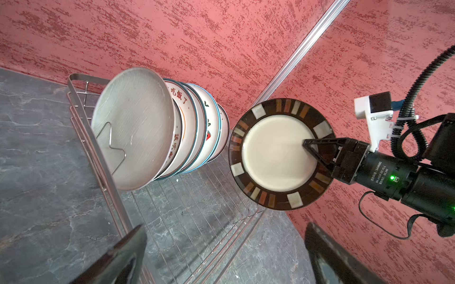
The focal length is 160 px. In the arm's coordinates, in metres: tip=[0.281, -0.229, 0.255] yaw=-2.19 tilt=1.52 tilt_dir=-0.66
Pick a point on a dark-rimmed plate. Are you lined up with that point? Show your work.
Dark-rimmed plate: at (275, 157)
Where the gripper would land if lowered straight down: below the picture
Gap right in the picture ≈ 0.163 m
Gap up in the picture ≈ 0.234 m
Picture right, in the arm's axes = (cos(yaw), sin(yaw)) = (cos(-2.19), sin(-2.19)) = (-0.580, -0.814)
Picture up, in the arm's axes = (-sin(yaw), cos(yaw)) = (0.814, -0.580)
Move = gap right × picture right + gap up × picture up = 0.163 × (-0.580, -0.814) + 0.234 × (0.814, -0.580) = (0.096, -0.268) m
New position = tip + move = (0.281, -0.229) + (0.096, -0.268) = (0.377, -0.497) m
Distance to move = √(0.096² + (-0.268)²) = 0.285 m
Lined up (within 0.02 m)? 0.285 ≥ 0.02, so no
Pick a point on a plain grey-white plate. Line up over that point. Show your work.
Plain grey-white plate: at (133, 128)
Where the gripper would land if lowered straight down: below the picture
Gap right in the picture ≈ -0.112 m
Gap up in the picture ≈ 0.212 m
Picture right, in the arm's axes = (cos(yaw), sin(yaw)) = (cos(-2.19), sin(-2.19)) = (-0.580, -0.814)
Picture up, in the arm's axes = (-sin(yaw), cos(yaw)) = (0.814, -0.580)
Move = gap right × picture right + gap up × picture up = -0.112 × (-0.580, -0.814) + 0.212 × (0.814, -0.580) = (0.238, -0.032) m
New position = tip + move = (0.281, -0.229) + (0.238, -0.032) = (0.519, -0.261) m
Distance to move = √(0.238² + (-0.032)²) = 0.240 m
Lined up already (within 0.02 m)? 0.240 ≥ 0.02, so no
